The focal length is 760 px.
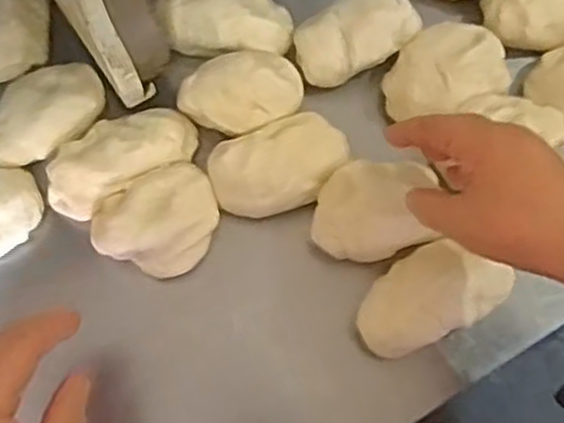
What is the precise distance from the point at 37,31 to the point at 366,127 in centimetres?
24.5

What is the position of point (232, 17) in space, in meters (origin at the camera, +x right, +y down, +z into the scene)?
(-0.034, -0.134, 0.519)

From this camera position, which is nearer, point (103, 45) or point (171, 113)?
point (103, 45)

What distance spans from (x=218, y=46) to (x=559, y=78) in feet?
0.776

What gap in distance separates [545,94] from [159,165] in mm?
272

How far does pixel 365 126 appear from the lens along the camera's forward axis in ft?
1.802

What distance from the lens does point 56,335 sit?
0.382m

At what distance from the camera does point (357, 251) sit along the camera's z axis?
494mm

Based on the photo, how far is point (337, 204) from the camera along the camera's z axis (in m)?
0.495

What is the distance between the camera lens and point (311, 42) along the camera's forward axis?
52.7cm

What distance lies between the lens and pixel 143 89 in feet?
1.680

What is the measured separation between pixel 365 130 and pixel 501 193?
0.173 meters

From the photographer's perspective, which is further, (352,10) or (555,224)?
(352,10)

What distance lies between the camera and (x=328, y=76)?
53.2 cm

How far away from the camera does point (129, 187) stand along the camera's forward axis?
1.638 ft

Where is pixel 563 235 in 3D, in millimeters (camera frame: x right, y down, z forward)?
(136, 11, 371)

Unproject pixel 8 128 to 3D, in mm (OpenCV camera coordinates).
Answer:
(-183, -56, 500)

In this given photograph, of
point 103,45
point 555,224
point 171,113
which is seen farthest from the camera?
point 171,113

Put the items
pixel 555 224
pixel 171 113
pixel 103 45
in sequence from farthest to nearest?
pixel 171 113
pixel 103 45
pixel 555 224

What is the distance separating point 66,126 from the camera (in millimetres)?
501

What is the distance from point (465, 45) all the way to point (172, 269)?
0.829ft

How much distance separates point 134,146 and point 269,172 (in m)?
0.090

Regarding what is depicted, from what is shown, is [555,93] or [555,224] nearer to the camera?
[555,224]
